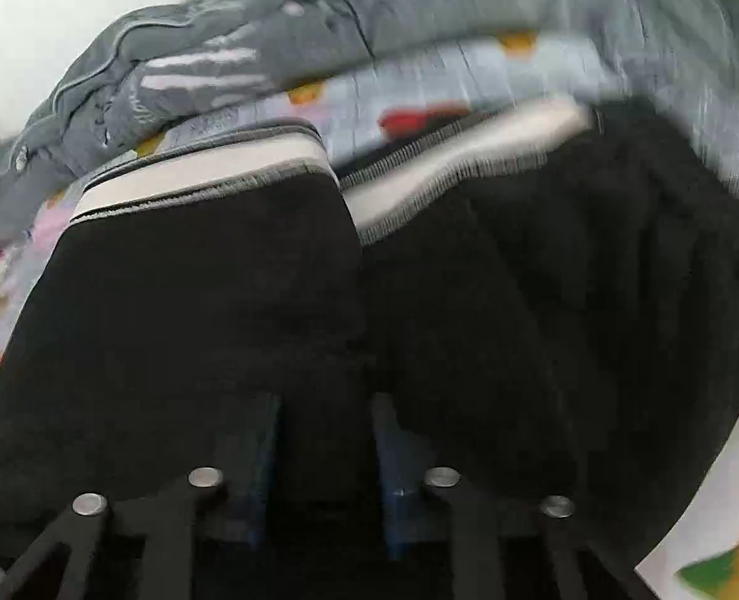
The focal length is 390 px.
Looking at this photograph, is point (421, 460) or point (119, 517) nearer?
point (119, 517)

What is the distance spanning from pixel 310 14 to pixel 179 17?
214 mm

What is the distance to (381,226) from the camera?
0.581 ft

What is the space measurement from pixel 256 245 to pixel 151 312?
0.06m

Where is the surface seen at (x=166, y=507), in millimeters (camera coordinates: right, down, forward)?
(-38, 41, 60)

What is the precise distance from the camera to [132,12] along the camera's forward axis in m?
0.38

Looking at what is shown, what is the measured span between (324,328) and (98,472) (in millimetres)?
104

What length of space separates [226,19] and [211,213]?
34.2 cm

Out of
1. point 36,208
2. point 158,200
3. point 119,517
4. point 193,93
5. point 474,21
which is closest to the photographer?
point 119,517

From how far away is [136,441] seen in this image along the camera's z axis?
0.382ft

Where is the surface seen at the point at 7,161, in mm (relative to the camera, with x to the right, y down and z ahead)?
(-727, -297, 493)

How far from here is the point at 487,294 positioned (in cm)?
13.9

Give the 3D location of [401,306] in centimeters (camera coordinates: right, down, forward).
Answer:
(1.2, 0.3, 14.4)

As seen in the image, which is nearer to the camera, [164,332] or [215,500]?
[215,500]

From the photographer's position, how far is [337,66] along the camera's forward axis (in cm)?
37.3

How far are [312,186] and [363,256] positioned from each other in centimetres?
5.9

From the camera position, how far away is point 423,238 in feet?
0.54

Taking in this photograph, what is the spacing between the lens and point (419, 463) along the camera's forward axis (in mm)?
83

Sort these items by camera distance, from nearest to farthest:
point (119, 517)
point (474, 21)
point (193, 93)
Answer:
point (119, 517) → point (474, 21) → point (193, 93)

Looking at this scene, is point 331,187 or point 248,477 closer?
point 248,477

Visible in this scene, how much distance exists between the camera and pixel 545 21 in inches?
11.67

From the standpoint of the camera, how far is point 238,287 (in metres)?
0.16

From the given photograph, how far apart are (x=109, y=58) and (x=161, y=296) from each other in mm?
563
